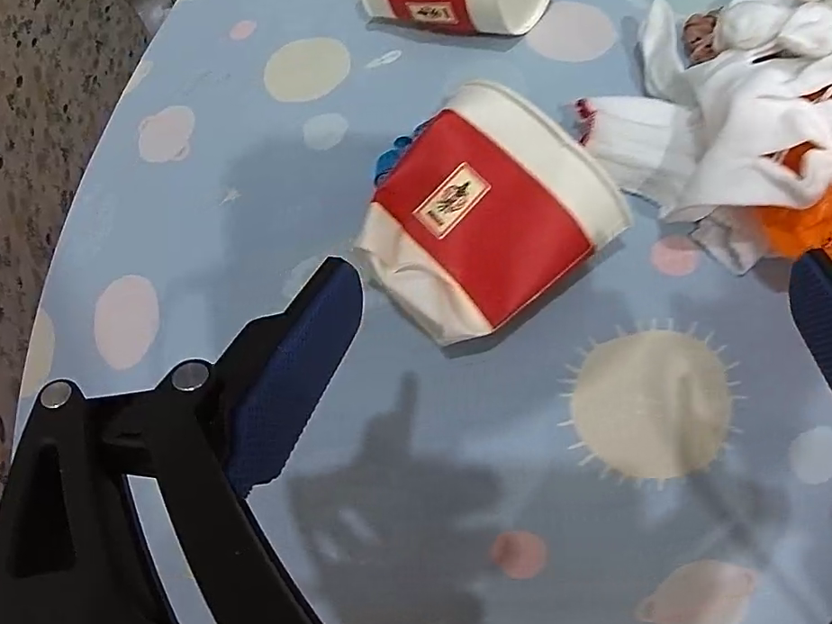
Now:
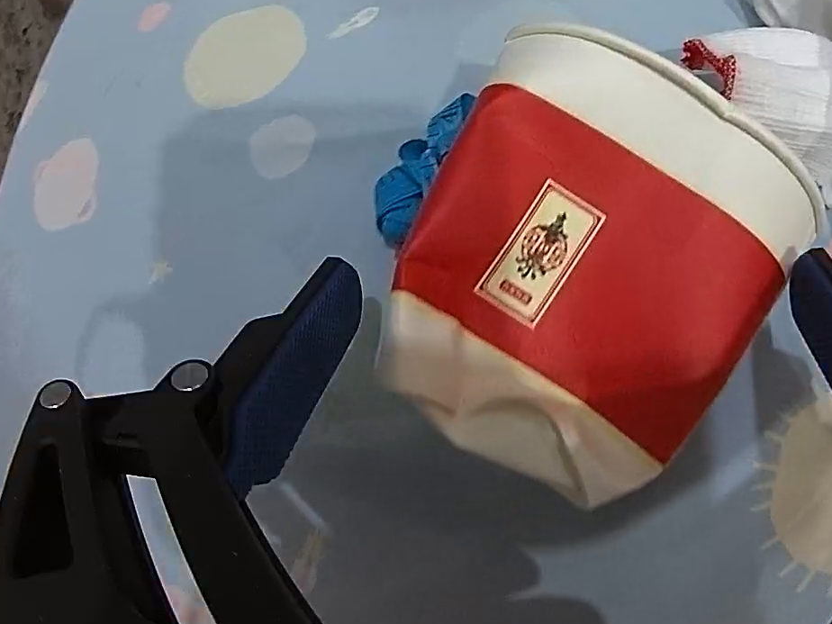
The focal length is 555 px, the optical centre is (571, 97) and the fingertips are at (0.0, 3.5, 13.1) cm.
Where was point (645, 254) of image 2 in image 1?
[508, 214]
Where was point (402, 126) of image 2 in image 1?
[399, 128]
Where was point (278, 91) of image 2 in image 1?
[327, 97]
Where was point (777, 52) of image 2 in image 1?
[635, 113]
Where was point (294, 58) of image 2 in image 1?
[341, 77]
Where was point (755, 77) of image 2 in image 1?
[608, 127]
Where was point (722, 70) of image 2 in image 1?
[592, 121]
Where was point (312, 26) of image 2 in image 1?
[355, 57]
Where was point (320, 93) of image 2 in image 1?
[354, 101]
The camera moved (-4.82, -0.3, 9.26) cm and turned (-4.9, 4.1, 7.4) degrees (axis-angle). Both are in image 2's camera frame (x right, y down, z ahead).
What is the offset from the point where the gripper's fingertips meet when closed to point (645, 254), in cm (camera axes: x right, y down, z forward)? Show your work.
Same point in image 1: (508, 214)
Lens distortion: small
Without the rotation = (508, 214) rotated by (4.9, -4.1, -7.4) degrees = (481, 176)
Disparity in x = 481 − 645 = -164 px
Pixels from centre = 481 − 571 = -90 px
Depth = (focal length × move right − pixels from centre × move ahead) / disparity = (555 × (-4.82) − (-90) × 9.26) / (-164) = (-2675.1 − (-833.4)) / (-164) = -1841.7 / (-164) = 11.2 cm
Right of the camera = (x − centre x) × depth / focal length = (645 − 571) × 11.2 / 555 = 1.5 cm
Down from the camera = (y − centre y) × depth / focal length = (254 − 97) × 11.2 / 555 = 3.2 cm
From the fingertips = (right, down, depth) − fingertips = (1.5, 3.2, 11.2) − (0.0, 3.5, 13.1) = (1.5, -0.3, -1.9) cm
Is that point where the fingertips would close? yes
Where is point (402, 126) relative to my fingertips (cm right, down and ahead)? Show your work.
Same point in image 1: (399, 128)
Lens distortion: too large to triangulate
Depth by eye ≈ 16.4 cm
Right of the camera = (x − centre x) × depth / focal length = (402 − 571) × 16.4 / 555 = -5.0 cm
Down from the camera = (y − centre y) × depth / focal length = (126 − 97) × 16.4 / 555 = 0.9 cm
From the fingertips = (right, down, depth) − fingertips = (-5.0, 0.9, 16.4) − (0.0, 3.5, 13.1) = (-5.0, -2.6, 3.3) cm
Is that point where the fingertips would close? no
